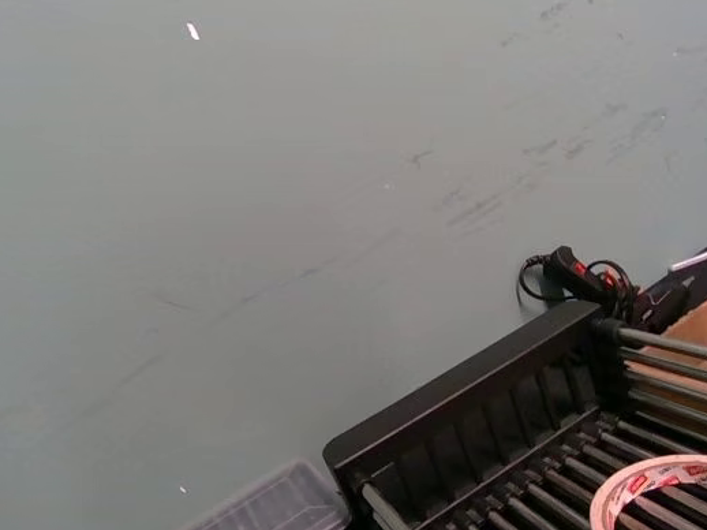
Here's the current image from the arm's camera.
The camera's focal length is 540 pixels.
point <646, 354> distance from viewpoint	15 inches
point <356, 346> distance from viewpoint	17 inches
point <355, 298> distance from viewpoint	17 inches
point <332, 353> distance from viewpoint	17 inches
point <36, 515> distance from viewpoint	15 inches
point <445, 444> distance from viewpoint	15 inches
